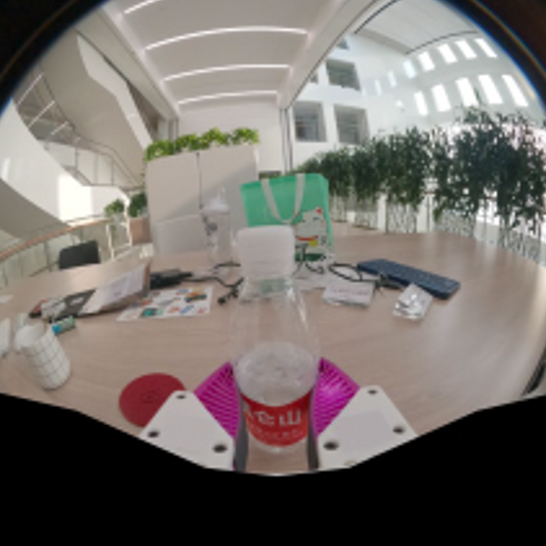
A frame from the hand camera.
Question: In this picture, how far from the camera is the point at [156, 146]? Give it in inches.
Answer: About 95.4 in.

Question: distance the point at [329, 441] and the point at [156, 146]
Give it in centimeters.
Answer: About 337.7 cm.

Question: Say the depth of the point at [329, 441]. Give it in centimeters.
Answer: About 6.1 cm.

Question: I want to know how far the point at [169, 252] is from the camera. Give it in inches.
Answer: About 40.4 in.

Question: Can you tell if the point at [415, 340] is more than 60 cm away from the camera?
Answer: No.

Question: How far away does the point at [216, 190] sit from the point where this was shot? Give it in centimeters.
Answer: About 267.1 cm.

